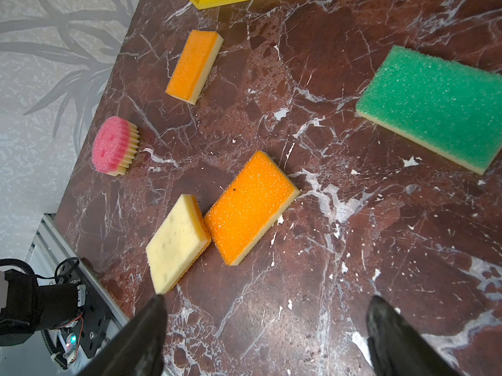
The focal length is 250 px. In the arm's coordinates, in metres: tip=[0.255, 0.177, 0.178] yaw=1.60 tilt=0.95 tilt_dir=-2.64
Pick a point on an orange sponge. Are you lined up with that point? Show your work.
Orange sponge: at (261, 193)
Going straight down, the gripper lands at: (367, 279)
Error right in the image ≈ -0.101 m
Error up in the image ≈ 0.082 m
Image right, in the arm's axes = (cos(yaw), sin(yaw)) = (cos(1.60), sin(1.60)) = (-0.029, 1.000)
Image up, in the arm's axes = (-sin(yaw), cos(yaw)) = (-1.000, -0.029)
Move = error right * image right + error up * image up = -0.101 * (-0.029, 1.000) + 0.082 * (-1.000, -0.029) = (-0.079, -0.103) m
New position = tip + move = (0.255, 0.177) + (-0.079, -0.103) = (0.176, 0.074) m
Distance to move = sqrt((-0.079)^2 + (-0.103)^2) = 0.130 m
Lined up (within 0.02 m)? 0.130 >= 0.02, so no
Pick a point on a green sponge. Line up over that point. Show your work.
Green sponge: at (457, 108)
Going straight down, the gripper lands at: (367, 279)
Error right in the image ≈ 0.091 m
Error up in the image ≈ 0.124 m
Image right, in the arm's axes = (cos(yaw), sin(yaw)) = (cos(1.60), sin(1.60)) = (-0.029, 1.000)
Image up, in the arm's axes = (-sin(yaw), cos(yaw)) = (-1.000, -0.029)
Move = error right * image right + error up * image up = 0.091 * (-0.029, 1.000) + 0.124 * (-1.000, -0.029) = (-0.127, 0.087) m
New position = tip + move = (0.255, 0.177) + (-0.127, 0.087) = (0.128, 0.264) m
Distance to move = sqrt((-0.127)^2 + 0.087^2) = 0.154 m
Lined up before the move (within 0.02 m)? 0.154 >= 0.02, so no
